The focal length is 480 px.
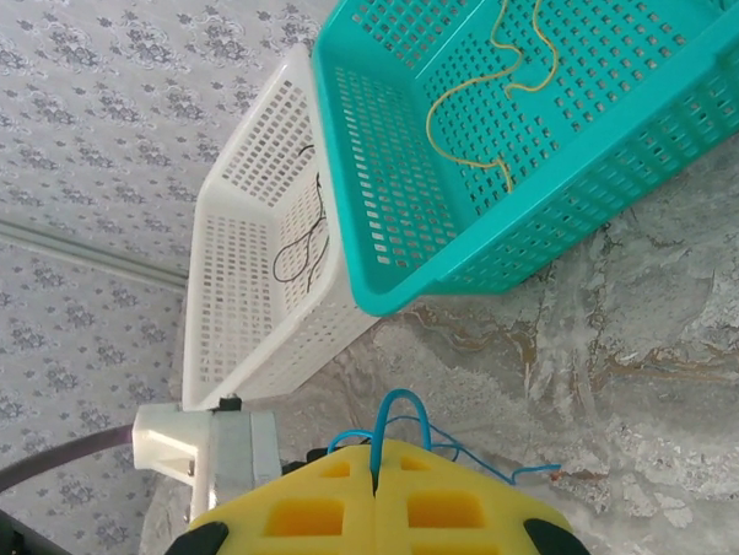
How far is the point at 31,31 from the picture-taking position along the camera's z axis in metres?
0.526

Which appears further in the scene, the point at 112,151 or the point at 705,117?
the point at 112,151

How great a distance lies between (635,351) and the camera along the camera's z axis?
0.257 m

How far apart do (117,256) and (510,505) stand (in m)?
0.989

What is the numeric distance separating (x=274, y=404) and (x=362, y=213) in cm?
29.9

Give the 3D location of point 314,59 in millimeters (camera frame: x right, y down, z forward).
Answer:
(-53, -211, 465)

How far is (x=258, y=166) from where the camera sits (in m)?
0.626

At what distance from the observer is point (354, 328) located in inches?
16.57

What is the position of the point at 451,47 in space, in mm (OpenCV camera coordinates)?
(80, -225, 469)

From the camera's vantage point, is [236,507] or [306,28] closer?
[236,507]

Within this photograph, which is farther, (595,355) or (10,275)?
(10,275)

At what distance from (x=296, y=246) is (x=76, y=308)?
0.512 meters

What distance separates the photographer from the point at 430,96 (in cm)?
47.4

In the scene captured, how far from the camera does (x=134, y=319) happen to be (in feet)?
2.991

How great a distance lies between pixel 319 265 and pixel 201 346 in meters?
0.153

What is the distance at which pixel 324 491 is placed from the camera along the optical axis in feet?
0.235

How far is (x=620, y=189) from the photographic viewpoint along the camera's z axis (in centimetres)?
25.6

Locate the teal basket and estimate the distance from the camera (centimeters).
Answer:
(564, 211), 25.4 centimeters
